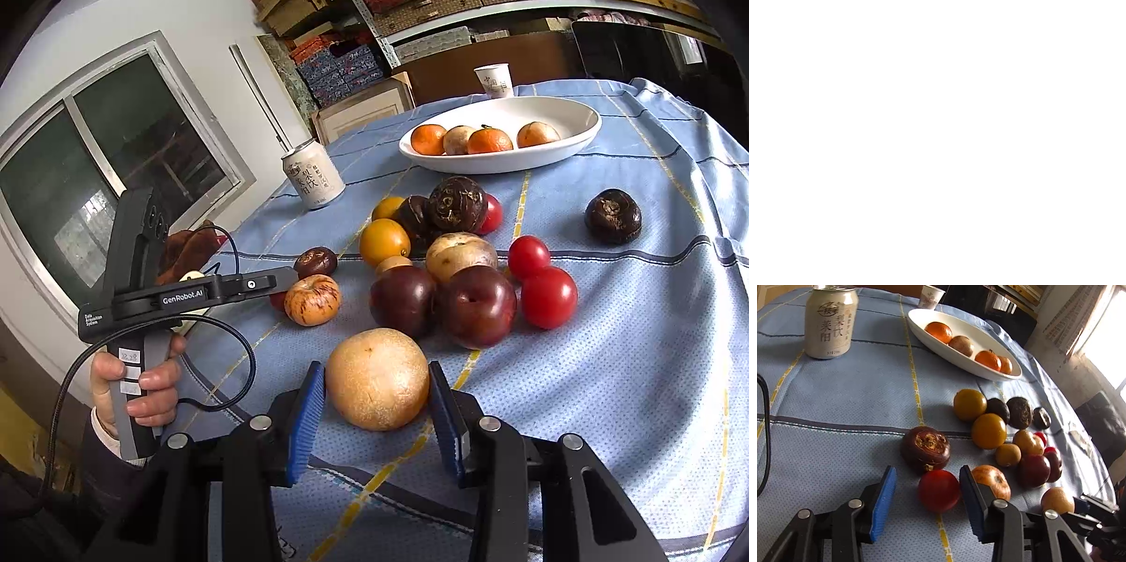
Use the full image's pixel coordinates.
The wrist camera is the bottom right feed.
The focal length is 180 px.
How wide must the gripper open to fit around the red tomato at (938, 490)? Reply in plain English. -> The red tomato at (938, 490) has a width of 2.9 centimeters.
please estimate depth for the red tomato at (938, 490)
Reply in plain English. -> The red tomato at (938, 490) appears at a camera distance of 11.0 centimeters.
